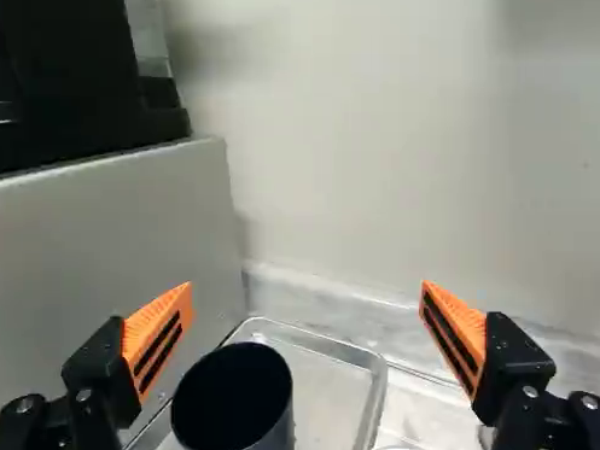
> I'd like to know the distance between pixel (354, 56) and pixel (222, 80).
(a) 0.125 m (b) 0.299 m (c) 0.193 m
(c)
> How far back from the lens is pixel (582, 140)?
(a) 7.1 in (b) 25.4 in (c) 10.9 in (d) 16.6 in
(c)
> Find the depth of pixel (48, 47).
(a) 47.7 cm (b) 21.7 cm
(b)
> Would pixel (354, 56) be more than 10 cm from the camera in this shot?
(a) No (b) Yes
(b)
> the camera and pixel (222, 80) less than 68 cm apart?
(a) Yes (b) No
(a)
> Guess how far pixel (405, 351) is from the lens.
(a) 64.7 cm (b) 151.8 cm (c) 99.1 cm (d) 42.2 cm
(d)
